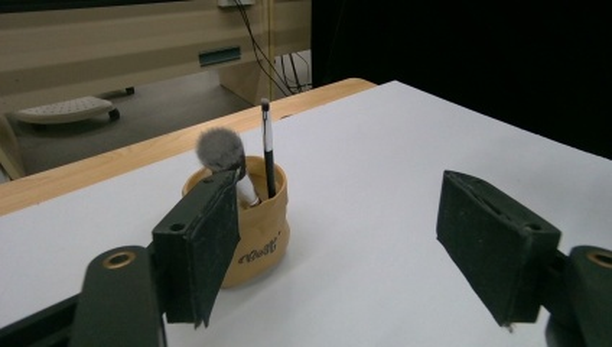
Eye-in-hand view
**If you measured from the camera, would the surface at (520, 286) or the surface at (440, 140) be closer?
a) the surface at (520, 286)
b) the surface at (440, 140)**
a

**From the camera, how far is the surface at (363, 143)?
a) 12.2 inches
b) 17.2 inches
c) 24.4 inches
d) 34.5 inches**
b

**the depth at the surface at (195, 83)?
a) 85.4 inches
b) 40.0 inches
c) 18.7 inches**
a

